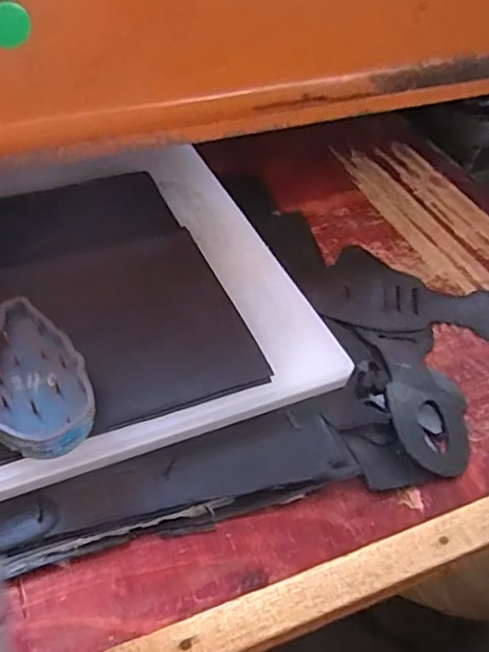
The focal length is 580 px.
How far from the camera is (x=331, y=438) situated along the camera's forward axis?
0.55m

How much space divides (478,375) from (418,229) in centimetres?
22.9

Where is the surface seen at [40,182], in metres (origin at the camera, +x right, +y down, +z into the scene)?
(-0.249, -0.171, 0.666)

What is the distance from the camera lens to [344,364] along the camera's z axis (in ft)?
1.87

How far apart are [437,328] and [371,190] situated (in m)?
0.24

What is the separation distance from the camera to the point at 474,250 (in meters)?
0.78

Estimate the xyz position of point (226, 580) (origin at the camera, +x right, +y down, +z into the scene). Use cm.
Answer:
(-1.7, 20.6, 46.2)

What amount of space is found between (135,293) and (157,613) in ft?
1.00

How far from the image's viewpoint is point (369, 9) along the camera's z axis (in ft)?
2.16

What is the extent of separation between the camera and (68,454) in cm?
46.2

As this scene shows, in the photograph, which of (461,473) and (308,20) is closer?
(461,473)

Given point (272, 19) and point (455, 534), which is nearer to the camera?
point (455, 534)

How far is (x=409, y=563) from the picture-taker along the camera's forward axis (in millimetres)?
479

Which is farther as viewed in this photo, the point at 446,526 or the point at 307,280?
the point at 307,280

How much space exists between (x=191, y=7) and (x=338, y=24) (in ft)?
0.57

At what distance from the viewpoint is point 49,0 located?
0.51 meters

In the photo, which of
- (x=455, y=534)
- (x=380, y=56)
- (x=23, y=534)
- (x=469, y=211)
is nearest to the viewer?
(x=23, y=534)

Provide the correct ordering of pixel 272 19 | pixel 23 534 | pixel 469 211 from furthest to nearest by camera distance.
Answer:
pixel 469 211 > pixel 272 19 > pixel 23 534

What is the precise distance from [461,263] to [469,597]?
660 millimetres

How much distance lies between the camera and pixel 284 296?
0.61 metres

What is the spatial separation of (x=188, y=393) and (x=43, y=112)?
322 mm

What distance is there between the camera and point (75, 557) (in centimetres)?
44.9

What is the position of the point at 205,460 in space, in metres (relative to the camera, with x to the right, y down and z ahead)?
(-0.038, 0.122, 0.516)
